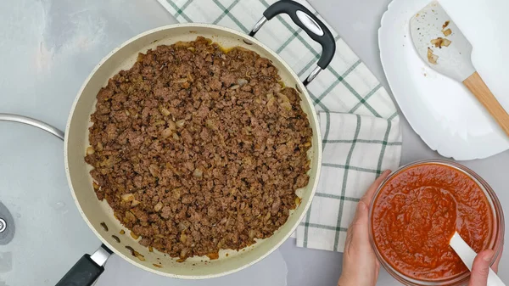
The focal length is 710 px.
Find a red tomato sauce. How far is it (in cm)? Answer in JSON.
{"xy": [429, 220], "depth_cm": 84.1}
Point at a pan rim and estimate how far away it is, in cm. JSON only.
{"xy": [316, 153], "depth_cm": 82.2}
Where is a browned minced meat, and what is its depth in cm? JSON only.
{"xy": [198, 148], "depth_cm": 83.3}
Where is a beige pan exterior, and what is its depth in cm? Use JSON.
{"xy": [105, 212], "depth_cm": 86.2}
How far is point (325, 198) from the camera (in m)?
0.91
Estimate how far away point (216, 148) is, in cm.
83.4
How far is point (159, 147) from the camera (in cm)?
82.8
